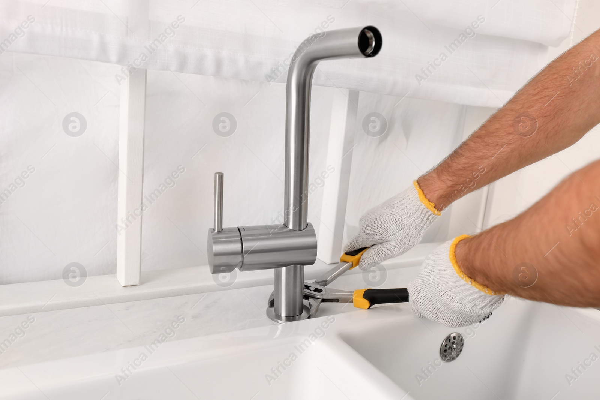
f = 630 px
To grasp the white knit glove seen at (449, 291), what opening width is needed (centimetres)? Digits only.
10.3
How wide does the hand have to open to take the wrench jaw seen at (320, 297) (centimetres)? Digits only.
4.1
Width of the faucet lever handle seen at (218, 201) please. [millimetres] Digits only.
9
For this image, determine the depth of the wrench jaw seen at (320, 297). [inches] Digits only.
32.6
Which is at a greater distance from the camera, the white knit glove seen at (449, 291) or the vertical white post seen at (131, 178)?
vertical white post
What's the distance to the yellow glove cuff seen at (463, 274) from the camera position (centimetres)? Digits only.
66.8
